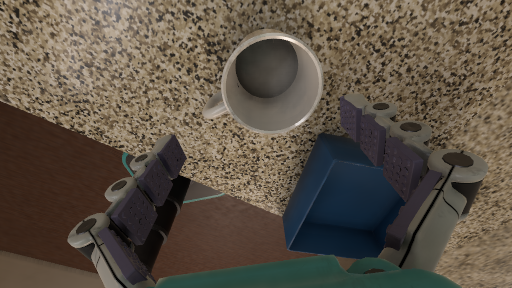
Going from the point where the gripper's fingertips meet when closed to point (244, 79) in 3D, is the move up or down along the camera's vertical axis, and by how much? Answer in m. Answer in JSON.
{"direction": "up", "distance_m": 0.072}

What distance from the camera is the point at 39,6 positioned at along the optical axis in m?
0.229

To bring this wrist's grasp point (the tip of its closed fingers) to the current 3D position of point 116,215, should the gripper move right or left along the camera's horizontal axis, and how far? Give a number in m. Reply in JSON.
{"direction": "left", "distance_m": 0.061}

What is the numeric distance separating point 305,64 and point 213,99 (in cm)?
11.0

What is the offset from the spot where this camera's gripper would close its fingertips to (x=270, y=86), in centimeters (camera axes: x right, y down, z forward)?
(1.8, -6.5, 12.3)

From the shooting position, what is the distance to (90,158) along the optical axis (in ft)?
4.784

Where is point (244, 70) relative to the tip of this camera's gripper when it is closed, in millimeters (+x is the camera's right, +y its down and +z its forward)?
(-15, -82, 112)

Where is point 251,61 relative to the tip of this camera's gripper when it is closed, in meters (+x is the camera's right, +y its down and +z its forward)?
(-0.006, -0.091, 0.107)

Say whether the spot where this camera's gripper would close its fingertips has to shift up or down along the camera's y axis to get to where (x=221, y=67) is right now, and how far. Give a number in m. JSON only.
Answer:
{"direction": "up", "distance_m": 0.087}

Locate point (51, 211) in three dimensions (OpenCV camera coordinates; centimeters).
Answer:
(-170.1, 56.1, 173.8)

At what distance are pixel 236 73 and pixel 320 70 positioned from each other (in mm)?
121

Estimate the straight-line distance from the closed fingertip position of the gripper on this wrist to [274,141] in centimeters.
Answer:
17.7

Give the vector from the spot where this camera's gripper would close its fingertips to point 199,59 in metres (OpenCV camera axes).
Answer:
(-0.071, -0.095, 0.111)

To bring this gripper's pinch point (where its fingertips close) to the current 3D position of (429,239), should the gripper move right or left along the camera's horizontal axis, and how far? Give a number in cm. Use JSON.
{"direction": "right", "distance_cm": 4.7}

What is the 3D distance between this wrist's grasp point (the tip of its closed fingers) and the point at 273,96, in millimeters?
143

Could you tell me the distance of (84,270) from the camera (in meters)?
2.224

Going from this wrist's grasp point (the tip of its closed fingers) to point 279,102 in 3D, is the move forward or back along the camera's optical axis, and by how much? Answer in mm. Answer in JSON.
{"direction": "forward", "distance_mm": 111}

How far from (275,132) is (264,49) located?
11.0 cm

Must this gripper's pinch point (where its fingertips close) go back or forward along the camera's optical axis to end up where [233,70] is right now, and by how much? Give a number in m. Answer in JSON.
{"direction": "forward", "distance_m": 0.090}

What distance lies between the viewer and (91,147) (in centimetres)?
141.1
